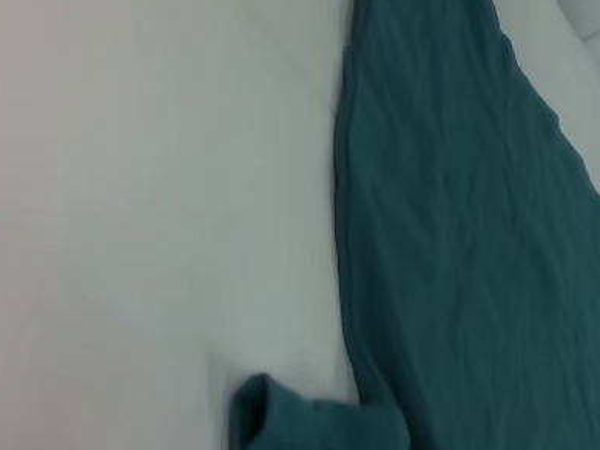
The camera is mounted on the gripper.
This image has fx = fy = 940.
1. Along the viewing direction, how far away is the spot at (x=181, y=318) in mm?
254 millimeters.
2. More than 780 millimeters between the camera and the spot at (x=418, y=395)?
No.
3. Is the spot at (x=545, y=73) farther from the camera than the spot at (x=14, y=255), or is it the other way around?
The spot at (x=545, y=73).
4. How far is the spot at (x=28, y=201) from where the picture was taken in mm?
223 millimeters.
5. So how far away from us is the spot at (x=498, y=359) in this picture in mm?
444 millimeters.
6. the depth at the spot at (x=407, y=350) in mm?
359 millimeters.
